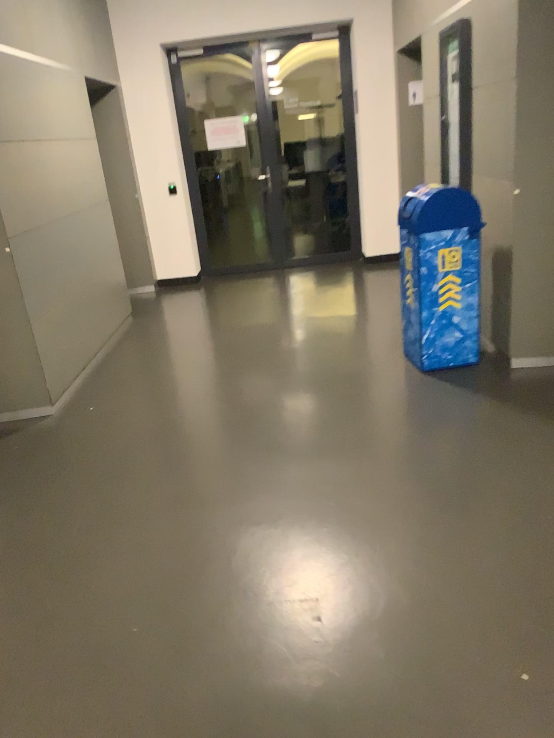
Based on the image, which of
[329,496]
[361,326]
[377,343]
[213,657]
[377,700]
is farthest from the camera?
[361,326]

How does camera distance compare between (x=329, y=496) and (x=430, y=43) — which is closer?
(x=329, y=496)

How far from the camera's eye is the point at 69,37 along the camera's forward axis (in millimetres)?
4656

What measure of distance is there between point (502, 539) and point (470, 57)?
299cm

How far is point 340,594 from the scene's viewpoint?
2023 millimetres

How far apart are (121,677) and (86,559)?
64cm

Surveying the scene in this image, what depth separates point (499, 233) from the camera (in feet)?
11.3

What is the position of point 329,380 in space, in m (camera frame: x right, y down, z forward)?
(0.33, 0.12, 3.73)

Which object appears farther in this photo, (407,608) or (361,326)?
(361,326)

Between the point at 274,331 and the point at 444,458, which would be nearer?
the point at 444,458

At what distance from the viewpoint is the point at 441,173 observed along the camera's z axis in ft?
15.4

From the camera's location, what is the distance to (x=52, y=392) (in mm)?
3730

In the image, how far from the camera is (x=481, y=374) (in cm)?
357

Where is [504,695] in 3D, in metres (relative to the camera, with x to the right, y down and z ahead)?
(0.60, 0.88, 1.61)

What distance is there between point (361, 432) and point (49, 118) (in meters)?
2.94

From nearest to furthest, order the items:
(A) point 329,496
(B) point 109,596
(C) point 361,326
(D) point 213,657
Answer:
(D) point 213,657, (B) point 109,596, (A) point 329,496, (C) point 361,326

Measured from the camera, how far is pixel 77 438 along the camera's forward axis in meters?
3.41

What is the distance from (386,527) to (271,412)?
122cm

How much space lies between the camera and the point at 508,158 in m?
3.25

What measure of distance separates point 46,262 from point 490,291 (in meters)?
2.76

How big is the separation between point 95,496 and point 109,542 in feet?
1.31

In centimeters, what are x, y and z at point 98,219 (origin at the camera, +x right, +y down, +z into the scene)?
(-142, -114, 490)

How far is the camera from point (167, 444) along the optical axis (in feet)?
10.5
